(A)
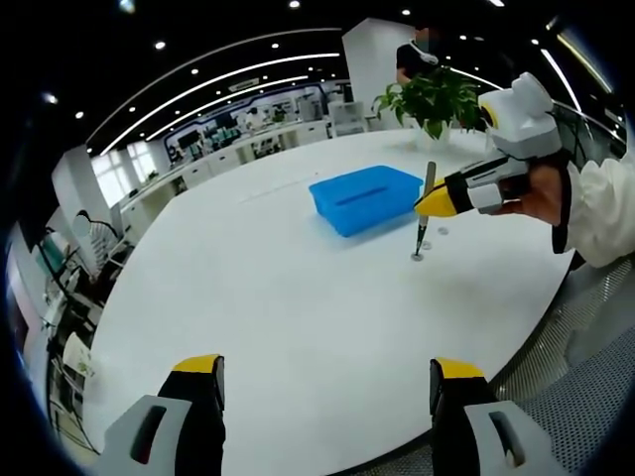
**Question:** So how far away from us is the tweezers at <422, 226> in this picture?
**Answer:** 223 mm

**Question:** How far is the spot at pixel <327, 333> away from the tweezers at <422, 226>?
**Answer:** 158 mm

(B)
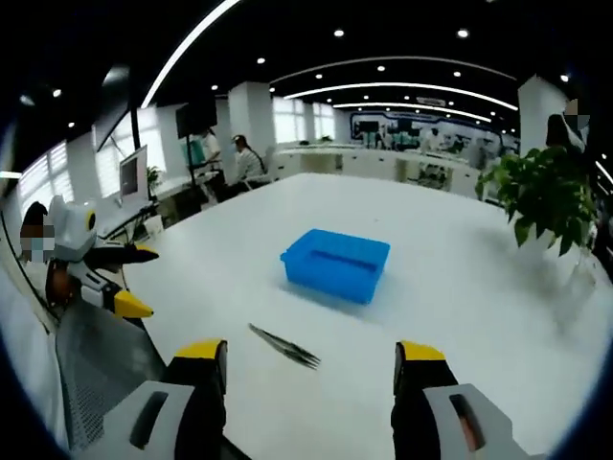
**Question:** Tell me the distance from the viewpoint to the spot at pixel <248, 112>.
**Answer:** 3474 mm

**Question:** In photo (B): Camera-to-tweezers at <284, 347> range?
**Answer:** 248 mm

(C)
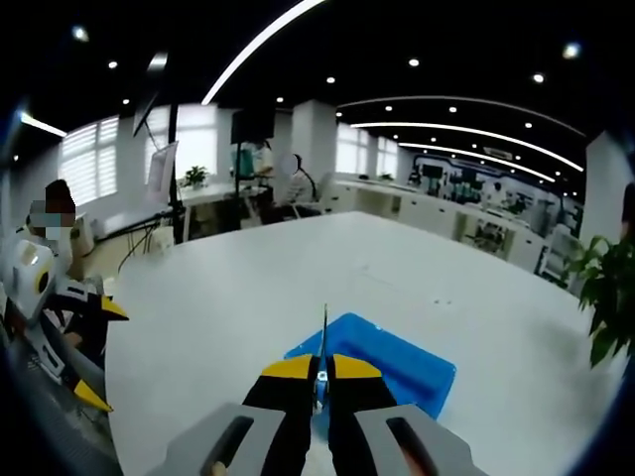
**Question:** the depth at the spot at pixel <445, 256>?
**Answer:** 633 mm

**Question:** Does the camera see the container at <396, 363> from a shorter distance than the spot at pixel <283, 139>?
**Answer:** yes

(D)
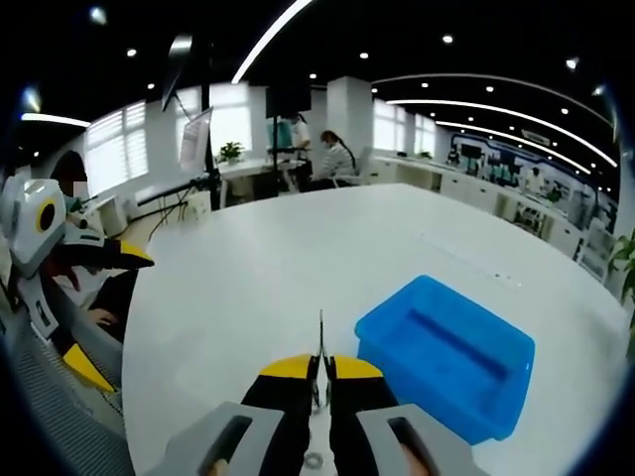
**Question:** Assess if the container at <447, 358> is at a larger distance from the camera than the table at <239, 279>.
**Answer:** no

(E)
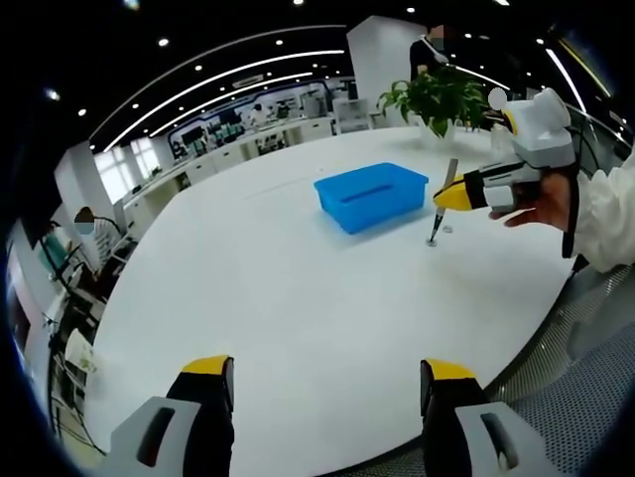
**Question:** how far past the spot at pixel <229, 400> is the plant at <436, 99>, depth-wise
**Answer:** 344 mm

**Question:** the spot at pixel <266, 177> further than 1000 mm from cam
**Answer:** no

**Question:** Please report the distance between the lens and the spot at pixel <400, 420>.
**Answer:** 123 mm

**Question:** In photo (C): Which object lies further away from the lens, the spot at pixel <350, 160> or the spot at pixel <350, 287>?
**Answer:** the spot at pixel <350, 160>

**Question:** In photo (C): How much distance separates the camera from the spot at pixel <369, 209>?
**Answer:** 3565 mm

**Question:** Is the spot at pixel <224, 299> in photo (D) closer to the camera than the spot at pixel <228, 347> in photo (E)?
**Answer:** no

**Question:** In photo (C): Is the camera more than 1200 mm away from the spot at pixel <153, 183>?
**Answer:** no

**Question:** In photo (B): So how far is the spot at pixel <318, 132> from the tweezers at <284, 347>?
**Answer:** 6252 mm

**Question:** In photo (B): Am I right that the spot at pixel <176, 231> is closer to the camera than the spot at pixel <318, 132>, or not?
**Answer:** yes

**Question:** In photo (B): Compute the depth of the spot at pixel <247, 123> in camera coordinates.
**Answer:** 3619 mm

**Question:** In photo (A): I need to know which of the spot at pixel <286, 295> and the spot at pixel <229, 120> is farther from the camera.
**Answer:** the spot at pixel <229, 120>

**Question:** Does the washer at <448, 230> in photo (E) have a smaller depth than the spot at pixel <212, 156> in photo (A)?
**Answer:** yes

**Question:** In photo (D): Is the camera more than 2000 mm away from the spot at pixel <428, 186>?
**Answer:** yes

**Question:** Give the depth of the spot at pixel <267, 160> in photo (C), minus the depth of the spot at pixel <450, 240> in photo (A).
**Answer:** 2210 mm

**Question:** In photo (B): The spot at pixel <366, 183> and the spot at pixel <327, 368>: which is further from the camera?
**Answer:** the spot at pixel <366, 183>

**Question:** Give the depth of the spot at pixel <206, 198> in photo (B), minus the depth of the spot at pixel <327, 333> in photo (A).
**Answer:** 2049 mm

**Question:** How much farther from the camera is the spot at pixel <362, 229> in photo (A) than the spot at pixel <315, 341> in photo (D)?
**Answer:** 104 mm

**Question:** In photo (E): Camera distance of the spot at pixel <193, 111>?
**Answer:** 3524 mm

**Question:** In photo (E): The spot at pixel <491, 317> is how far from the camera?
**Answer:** 167 mm

